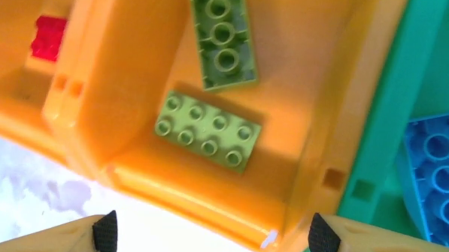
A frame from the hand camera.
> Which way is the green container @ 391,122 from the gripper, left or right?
right
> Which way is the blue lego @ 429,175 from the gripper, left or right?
right
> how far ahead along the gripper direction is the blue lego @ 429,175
5.0cm
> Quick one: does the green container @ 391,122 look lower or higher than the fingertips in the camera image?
higher
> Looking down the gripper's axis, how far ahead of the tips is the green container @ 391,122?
2.0cm
